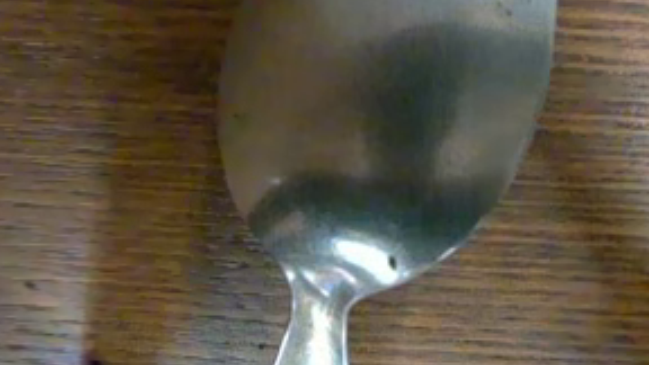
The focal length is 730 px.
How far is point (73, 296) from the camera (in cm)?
8.9
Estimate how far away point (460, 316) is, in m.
0.090
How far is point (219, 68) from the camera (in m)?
0.075
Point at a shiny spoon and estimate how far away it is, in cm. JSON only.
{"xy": [388, 55], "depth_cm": 6.4}
